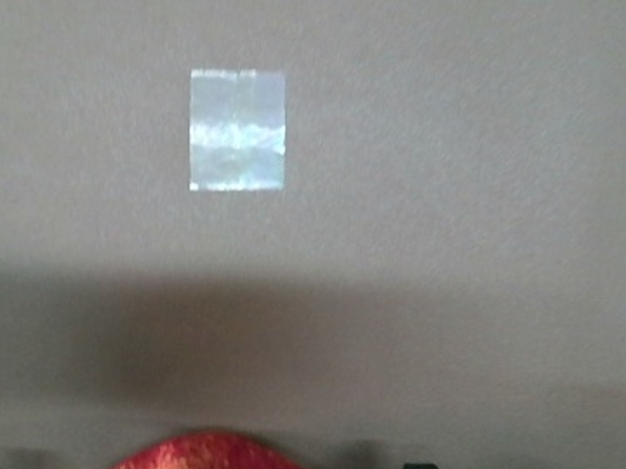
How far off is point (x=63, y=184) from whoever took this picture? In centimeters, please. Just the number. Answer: 16.1
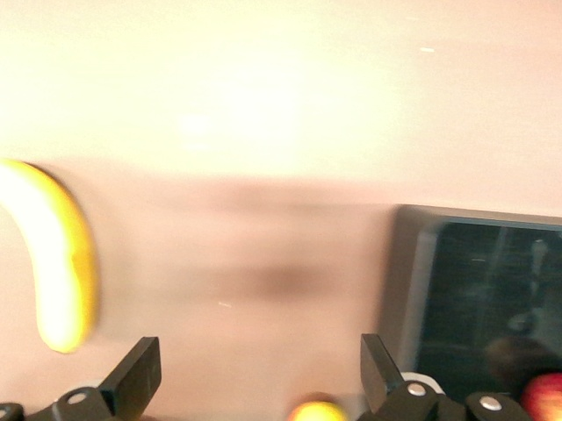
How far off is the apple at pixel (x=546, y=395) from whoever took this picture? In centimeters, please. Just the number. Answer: 33.0
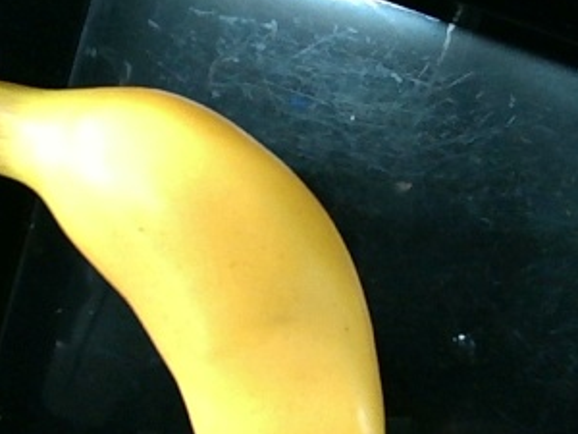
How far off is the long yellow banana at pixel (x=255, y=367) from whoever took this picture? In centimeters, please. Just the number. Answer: 12.1
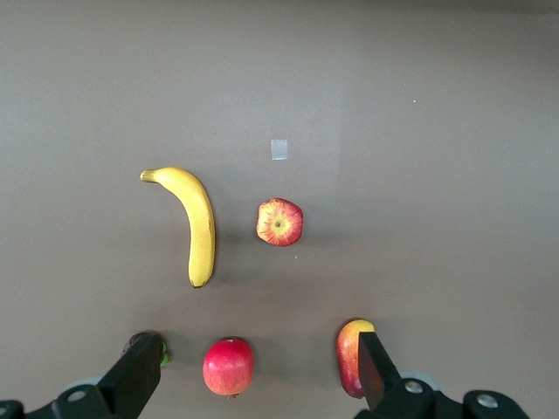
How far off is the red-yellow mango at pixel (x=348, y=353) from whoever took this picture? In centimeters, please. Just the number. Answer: 50.3
